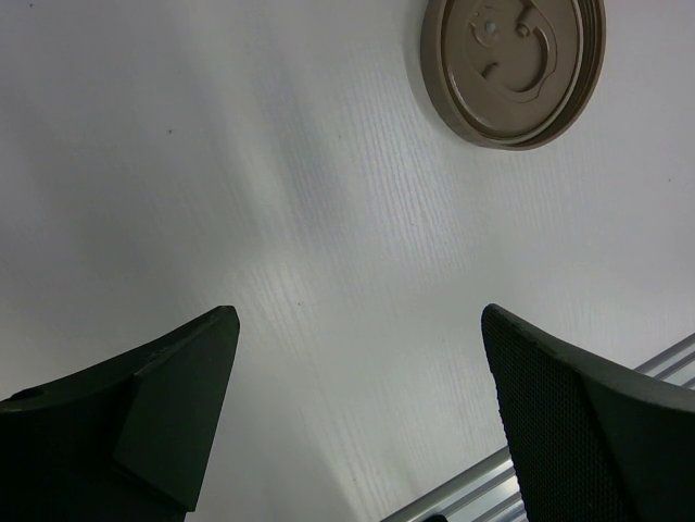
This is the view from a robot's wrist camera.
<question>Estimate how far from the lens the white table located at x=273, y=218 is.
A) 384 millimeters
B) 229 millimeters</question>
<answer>B</answer>
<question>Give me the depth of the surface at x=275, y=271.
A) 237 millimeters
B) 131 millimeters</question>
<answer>A</answer>
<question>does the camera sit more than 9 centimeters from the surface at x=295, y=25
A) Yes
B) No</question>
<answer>A</answer>
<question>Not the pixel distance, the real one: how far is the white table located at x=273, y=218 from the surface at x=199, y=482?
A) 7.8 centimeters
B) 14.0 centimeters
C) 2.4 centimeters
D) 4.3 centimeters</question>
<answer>B</answer>
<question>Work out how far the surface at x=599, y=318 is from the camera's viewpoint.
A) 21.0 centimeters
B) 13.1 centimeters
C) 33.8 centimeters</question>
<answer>C</answer>
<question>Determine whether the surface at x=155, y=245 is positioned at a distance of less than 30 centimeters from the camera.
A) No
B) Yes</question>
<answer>B</answer>
